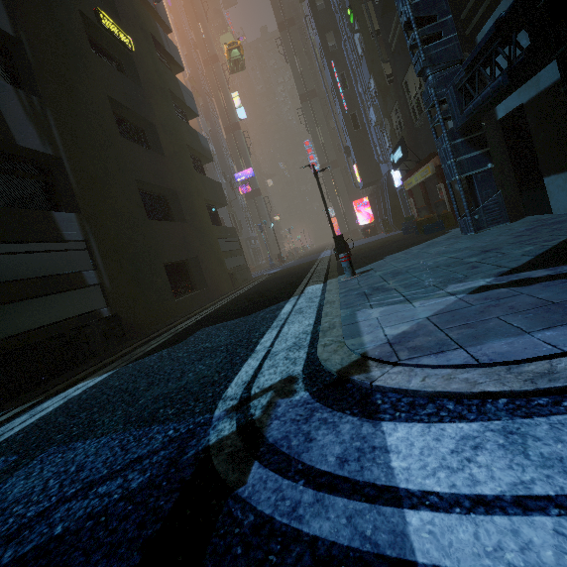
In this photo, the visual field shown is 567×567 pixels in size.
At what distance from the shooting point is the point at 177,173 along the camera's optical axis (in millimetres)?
14231

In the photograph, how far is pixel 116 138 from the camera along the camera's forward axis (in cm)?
1028

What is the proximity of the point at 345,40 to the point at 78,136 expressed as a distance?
18.9m

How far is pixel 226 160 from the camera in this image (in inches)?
1451

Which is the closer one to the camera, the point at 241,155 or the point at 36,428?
the point at 36,428

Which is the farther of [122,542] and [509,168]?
[509,168]

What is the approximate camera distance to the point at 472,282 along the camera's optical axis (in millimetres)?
3806

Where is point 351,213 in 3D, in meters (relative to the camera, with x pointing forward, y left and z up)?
(39.97, -8.44, 8.87)

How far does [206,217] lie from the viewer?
16174 millimetres

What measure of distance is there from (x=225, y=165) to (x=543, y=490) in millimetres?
39062

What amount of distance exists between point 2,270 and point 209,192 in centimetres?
1294

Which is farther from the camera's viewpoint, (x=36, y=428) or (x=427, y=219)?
(x=427, y=219)

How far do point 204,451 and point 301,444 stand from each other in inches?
26.1

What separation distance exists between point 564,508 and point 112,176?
1125 centimetres

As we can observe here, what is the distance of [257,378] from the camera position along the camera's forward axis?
9.86 ft

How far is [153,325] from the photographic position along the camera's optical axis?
9.54 metres

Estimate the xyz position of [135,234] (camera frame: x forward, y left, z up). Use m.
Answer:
(9.88, 4.75, 1.58)

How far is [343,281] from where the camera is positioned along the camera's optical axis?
7.01 meters

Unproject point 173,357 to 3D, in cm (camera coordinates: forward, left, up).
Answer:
(495, 173, -115)

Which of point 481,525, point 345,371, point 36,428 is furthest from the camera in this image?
point 36,428

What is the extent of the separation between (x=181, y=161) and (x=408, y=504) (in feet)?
53.7

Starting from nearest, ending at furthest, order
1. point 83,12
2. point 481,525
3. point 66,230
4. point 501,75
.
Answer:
point 481,525 < point 501,75 < point 66,230 < point 83,12

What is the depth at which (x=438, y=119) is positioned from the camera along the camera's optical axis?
7.66 m
